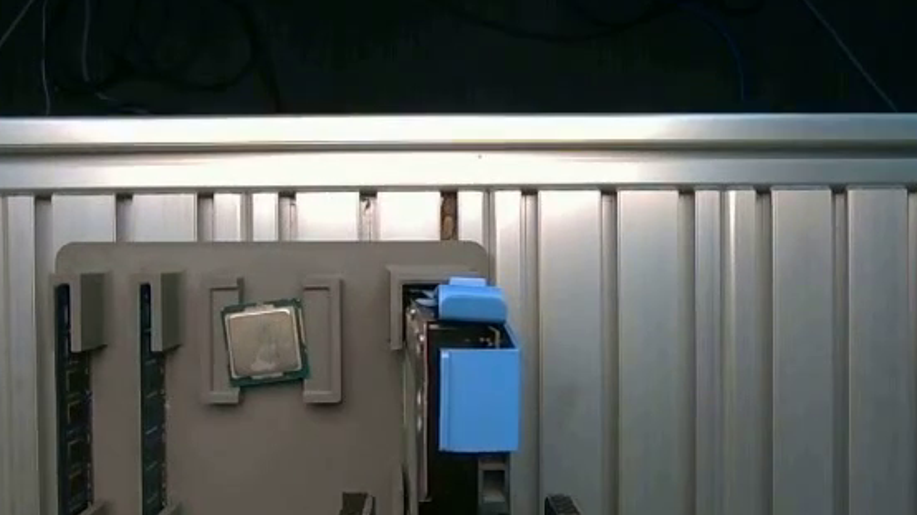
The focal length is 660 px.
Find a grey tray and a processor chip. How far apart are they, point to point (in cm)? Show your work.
Grey tray: at (252, 490), depth ≈ 31.5 cm
Processor chip: at (265, 346), depth ≈ 30.2 cm
Offset in the image plane ≈ 7.2 cm
Depth offset = 31.5 − 30.2 = 1.3 cm
Total distance = √(offset in the image plane² + depth offset²) = √(7.2² + 1.3²) = 7.3 cm
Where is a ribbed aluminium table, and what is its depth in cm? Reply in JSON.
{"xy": [722, 356], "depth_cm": 33.0}
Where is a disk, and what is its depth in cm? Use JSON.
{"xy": [469, 406], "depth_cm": 16.5}
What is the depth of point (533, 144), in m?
0.33
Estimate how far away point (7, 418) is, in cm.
31.7
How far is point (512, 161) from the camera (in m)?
0.33
